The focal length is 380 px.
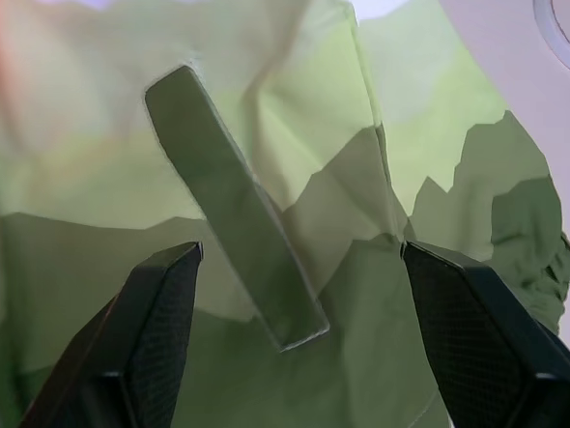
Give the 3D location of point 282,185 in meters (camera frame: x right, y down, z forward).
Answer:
(-0.001, -0.009, 0.119)

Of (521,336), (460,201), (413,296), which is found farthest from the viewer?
(460,201)

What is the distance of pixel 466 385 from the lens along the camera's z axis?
7.0 centimetres

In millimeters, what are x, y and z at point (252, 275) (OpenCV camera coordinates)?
(-10, 18, 113)

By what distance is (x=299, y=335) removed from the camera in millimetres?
110

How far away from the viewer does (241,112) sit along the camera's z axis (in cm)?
12.1

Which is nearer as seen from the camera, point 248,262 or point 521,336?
point 521,336

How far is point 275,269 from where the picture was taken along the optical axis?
0.374 feet

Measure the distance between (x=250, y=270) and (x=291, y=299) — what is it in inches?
0.58

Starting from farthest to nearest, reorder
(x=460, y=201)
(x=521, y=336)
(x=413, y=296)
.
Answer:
(x=460, y=201) > (x=413, y=296) > (x=521, y=336)

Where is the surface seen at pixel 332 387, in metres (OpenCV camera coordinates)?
(0.014, 0.050, 0.108)

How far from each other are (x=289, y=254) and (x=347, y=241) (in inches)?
0.78

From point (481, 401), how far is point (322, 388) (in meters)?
0.05

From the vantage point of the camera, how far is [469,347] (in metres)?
0.07

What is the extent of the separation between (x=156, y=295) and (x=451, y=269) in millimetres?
59

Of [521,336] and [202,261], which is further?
[202,261]

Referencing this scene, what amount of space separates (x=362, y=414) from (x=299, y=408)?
0.062ft

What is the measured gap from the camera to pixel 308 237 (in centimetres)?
11.9

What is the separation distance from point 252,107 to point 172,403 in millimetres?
87

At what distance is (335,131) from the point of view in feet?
0.40

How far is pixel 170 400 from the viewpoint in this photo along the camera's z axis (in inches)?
2.78

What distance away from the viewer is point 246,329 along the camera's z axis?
110 mm
